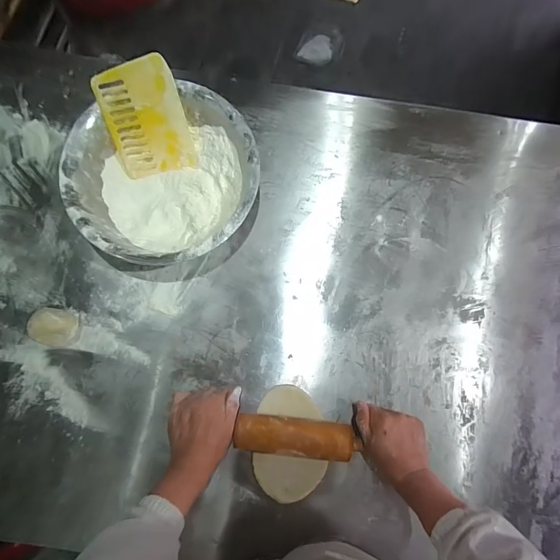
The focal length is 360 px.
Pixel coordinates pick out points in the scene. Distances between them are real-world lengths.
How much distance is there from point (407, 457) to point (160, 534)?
316mm

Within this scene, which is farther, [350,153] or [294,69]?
[294,69]

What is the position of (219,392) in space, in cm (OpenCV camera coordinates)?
(-8.8, 16.8, 52.1)

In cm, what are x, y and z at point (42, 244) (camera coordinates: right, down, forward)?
(-39.1, -5.4, 62.2)

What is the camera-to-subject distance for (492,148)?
653 millimetres

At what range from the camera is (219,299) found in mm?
593

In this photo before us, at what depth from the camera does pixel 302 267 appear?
0.60 m

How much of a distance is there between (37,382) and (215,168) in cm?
44.2

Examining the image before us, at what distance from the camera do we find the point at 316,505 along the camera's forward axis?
1.683 ft

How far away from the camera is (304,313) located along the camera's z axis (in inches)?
22.99

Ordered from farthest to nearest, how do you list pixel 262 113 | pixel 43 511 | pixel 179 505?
pixel 262 113 → pixel 43 511 → pixel 179 505

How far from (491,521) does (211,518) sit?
1.236 feet

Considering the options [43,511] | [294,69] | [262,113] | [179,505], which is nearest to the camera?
[179,505]

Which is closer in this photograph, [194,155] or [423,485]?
[423,485]

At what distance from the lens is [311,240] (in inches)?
24.16

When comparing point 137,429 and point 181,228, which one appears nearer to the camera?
point 137,429

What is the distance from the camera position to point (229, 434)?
48.5cm

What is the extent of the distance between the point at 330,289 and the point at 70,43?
5.376 feet

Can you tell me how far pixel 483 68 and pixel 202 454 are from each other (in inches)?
77.56

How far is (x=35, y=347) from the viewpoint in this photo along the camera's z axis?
578mm

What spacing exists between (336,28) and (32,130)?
1.47m

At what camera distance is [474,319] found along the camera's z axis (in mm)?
577

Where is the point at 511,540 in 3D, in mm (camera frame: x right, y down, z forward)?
(232, 262, 324)
